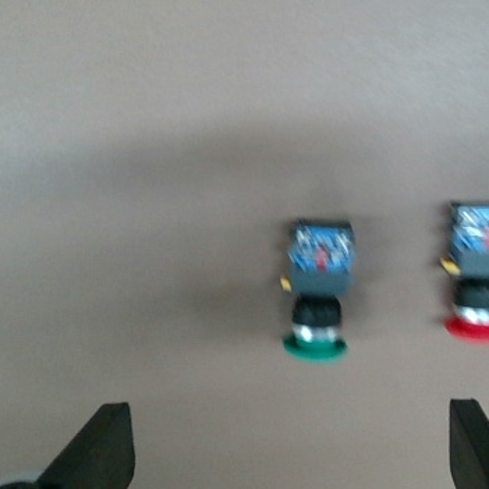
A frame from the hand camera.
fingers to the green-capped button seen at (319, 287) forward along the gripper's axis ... 0.14 m
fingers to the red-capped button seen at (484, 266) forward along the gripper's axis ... 0.13 m
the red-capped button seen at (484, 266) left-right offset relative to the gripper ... right: 0.10 m
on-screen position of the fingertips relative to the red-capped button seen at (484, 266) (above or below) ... below
